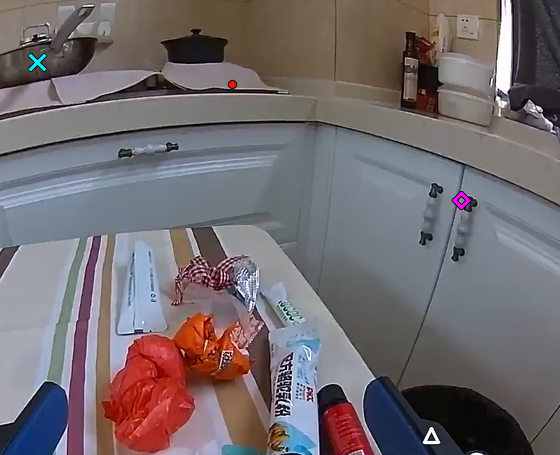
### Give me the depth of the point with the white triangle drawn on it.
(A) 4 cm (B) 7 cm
B

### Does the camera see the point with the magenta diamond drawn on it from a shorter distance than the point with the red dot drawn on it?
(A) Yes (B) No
A

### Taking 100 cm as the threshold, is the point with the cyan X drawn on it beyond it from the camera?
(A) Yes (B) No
B

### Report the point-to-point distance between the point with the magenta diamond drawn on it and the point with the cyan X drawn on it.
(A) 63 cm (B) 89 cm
B

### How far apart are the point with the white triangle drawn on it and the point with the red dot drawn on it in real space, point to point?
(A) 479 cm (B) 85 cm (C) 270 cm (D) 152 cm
B

